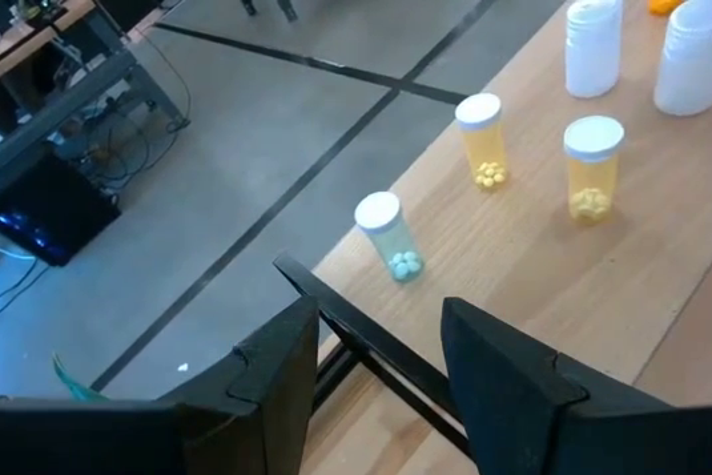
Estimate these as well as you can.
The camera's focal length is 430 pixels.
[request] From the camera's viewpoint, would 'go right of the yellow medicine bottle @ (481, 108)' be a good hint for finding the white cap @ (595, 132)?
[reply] Yes.
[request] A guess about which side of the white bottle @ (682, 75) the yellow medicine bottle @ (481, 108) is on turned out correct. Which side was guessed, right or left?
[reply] Left.
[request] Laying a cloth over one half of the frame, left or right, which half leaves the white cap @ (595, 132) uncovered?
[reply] Left.
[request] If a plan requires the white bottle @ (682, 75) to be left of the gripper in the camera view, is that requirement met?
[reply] No.
